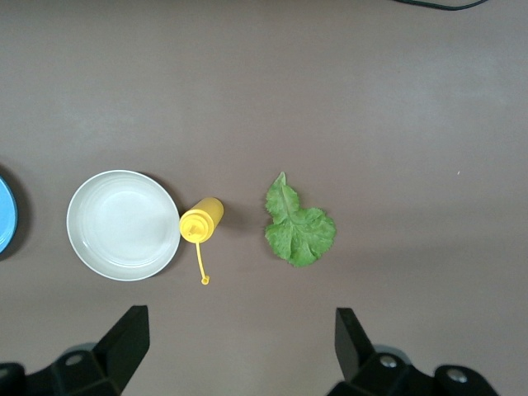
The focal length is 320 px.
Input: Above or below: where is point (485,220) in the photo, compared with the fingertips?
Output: In the photo, point (485,220) is above the fingertips.
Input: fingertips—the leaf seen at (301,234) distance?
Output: Around 0.412 metres, I'd say.
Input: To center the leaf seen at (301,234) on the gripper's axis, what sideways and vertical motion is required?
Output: You'd move 0.078 metres to the right and 0.050 metres down.
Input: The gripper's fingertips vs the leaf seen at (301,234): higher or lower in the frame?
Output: In the frame, the gripper's fingertips appear lower than the leaf seen at (301,234).
